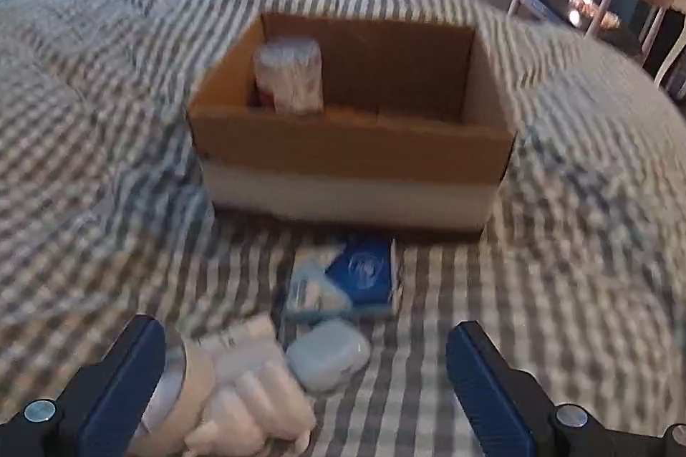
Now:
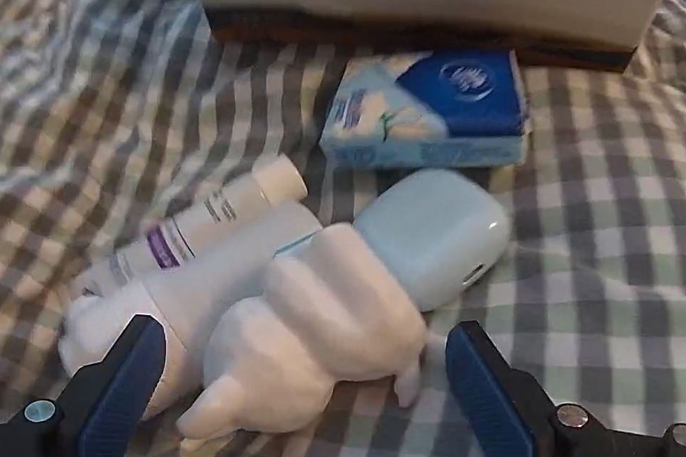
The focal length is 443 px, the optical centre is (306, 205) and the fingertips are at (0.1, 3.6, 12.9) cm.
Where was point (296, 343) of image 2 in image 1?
[245, 410]
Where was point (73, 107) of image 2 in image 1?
[127, 259]
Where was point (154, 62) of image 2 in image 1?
[176, 233]
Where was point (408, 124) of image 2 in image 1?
[332, 301]
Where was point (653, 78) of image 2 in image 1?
[502, 241]
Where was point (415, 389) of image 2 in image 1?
[307, 444]
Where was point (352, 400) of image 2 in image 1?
[282, 444]
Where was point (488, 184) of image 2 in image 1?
[373, 323]
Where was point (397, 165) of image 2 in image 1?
[320, 318]
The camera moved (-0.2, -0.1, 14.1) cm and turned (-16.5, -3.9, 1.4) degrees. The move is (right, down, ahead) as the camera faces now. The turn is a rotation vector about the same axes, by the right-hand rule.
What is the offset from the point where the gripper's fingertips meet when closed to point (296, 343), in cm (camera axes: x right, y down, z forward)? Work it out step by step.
Same point in image 1: (245, 410)
Lens distortion: too large to triangulate
Depth ≈ 10.3 cm
Right of the camera = (x - centre x) * depth / focal length = (296 - 306) * 10.3 / 443 = -0.2 cm
Down from the camera = (y - centre y) * depth / focal length = (343 - 205) * 10.3 / 443 = 3.2 cm
From the fingertips = (right, down, depth) - fingertips = (-0.2, 3.2, 10.3) - (0.1, 3.6, 12.9) = (-0.3, -0.4, -2.6) cm
Would the fingertips close on that exact spot? yes
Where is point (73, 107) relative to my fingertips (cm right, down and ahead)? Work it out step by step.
Same point in image 1: (127, 259)
Lens distortion: too large to triangulate
Depth ≈ 19.6 cm
Right of the camera ≈ -11.7 cm
Down from the camera ≈ -4.9 cm
From the fingertips = (right, down, depth) - fingertips = (-11.7, -4.9, 19.6) - (0.1, 3.6, 12.9) = (-11.8, -8.5, 6.7) cm
Would the fingertips close on that exact spot? no
